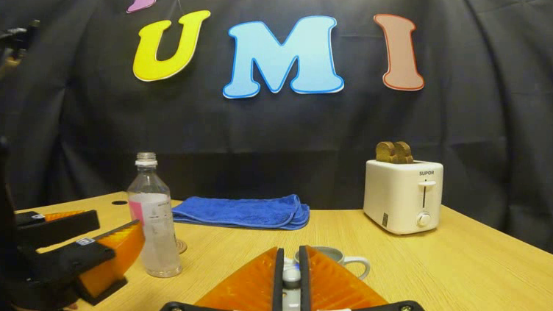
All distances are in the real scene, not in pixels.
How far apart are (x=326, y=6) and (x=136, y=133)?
81.1 cm

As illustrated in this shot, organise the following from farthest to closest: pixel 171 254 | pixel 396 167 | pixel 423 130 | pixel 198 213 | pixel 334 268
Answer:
pixel 423 130, pixel 198 213, pixel 396 167, pixel 171 254, pixel 334 268

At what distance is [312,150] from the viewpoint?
650mm

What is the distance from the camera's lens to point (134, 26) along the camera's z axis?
0.680m

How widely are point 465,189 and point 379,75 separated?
50.2cm

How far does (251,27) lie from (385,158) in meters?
0.610

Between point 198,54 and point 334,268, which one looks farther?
point 198,54

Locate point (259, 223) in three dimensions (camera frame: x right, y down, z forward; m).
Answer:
(-0.039, 0.176, 0.519)

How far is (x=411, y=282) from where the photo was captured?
0.805ft

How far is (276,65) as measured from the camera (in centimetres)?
65.0

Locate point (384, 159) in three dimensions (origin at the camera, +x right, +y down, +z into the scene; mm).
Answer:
(258, 12, 522)

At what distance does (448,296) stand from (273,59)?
74.7 centimetres

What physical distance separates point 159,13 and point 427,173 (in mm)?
1077

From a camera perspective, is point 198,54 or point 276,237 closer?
point 276,237

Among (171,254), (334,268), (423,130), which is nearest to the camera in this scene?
(334,268)

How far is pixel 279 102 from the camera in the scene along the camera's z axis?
651mm

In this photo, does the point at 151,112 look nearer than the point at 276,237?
No

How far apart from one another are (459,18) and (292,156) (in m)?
0.907

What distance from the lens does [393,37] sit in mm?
606

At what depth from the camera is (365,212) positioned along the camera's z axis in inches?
23.22

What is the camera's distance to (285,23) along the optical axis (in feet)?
2.138

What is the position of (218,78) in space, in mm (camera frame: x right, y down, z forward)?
(-179, -265, 669)

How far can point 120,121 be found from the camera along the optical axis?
0.683 meters
